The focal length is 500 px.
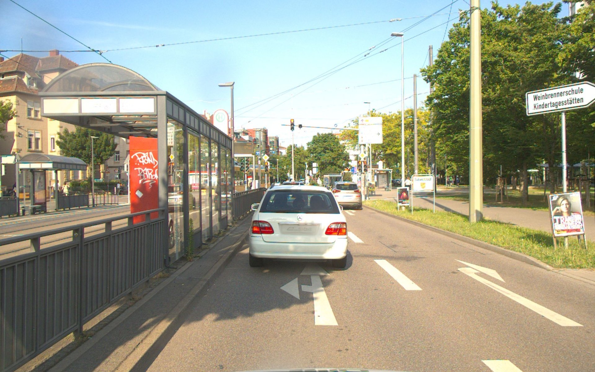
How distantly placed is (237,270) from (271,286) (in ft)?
4.81

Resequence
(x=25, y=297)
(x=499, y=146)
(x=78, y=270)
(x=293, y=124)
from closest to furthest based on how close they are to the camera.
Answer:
(x=25, y=297) → (x=78, y=270) → (x=499, y=146) → (x=293, y=124)

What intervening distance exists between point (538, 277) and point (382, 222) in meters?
11.6

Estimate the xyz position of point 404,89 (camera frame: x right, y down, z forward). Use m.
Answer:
(5.23, -4.57, 25.68)

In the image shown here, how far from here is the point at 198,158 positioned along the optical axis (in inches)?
389

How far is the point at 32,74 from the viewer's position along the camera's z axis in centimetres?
6393

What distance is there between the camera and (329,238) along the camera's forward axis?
8130 mm

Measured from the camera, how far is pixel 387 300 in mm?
6704

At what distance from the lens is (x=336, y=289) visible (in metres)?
7.39

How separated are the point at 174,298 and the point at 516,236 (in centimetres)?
994

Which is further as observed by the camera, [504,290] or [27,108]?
[27,108]

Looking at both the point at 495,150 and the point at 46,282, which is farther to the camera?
the point at 495,150

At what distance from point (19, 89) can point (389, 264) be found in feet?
213

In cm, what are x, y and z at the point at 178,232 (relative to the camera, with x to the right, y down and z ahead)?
(-208, 80, 844)

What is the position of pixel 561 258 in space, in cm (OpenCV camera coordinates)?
(508, 140, 980)

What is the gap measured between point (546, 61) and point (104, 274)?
17.8 m

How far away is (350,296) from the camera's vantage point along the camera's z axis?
6803mm

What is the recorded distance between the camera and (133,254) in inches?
226

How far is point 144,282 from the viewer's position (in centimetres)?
623

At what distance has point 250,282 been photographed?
7830 mm

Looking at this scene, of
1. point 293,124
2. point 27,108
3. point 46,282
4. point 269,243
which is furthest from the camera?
point 27,108

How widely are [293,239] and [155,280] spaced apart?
2256 mm

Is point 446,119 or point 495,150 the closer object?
point 495,150
